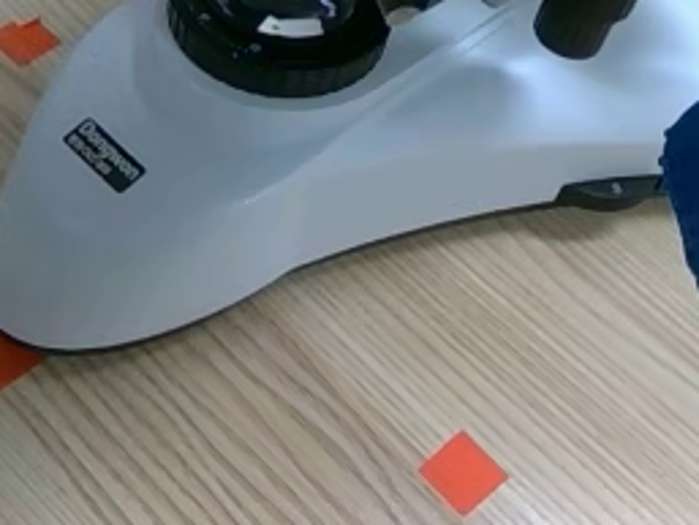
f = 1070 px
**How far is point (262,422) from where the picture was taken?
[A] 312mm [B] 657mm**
[A]

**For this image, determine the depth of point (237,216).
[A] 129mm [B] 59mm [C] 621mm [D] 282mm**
[D]

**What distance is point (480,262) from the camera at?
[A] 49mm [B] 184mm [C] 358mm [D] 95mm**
[C]

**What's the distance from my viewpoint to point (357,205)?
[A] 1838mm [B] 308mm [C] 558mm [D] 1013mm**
[B]

